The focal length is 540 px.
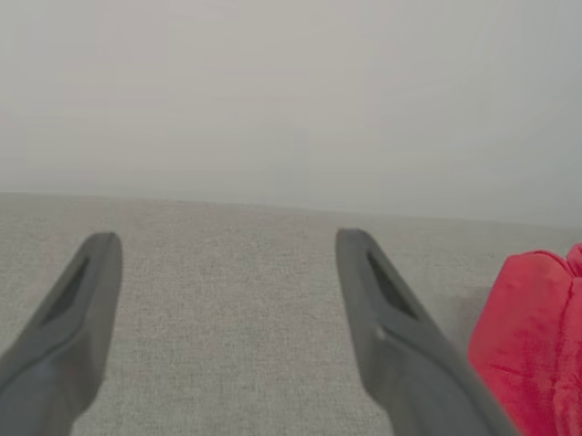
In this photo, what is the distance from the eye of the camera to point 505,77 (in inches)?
28.11

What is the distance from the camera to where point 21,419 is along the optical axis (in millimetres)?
65

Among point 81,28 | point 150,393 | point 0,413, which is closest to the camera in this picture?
point 0,413

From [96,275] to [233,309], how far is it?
0.286m

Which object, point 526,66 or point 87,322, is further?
point 526,66

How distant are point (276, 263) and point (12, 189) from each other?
43.3cm

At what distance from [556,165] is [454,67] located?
0.226m

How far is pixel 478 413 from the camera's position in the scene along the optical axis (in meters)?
0.071

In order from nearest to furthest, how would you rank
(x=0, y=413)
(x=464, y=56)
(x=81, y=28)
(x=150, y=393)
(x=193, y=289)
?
(x=0, y=413) → (x=150, y=393) → (x=193, y=289) → (x=81, y=28) → (x=464, y=56)

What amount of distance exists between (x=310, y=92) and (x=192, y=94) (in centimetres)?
14.7

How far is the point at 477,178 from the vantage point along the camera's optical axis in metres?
0.788

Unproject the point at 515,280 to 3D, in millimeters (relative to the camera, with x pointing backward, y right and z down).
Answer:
(-343, 132, 36)

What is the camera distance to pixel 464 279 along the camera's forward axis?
43.7 cm

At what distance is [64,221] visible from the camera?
1.485ft

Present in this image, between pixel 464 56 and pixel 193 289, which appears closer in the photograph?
pixel 193 289

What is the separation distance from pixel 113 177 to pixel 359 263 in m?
0.646

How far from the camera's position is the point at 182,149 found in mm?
688

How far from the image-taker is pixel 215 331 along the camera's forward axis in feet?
1.147

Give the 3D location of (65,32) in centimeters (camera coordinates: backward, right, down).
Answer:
(-58.6, -25.7, -21.2)

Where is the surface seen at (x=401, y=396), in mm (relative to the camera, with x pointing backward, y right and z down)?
(-78, 15, 24)

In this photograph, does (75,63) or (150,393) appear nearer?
(150,393)

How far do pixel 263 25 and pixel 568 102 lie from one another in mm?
427

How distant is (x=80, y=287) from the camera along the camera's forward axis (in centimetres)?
8.6
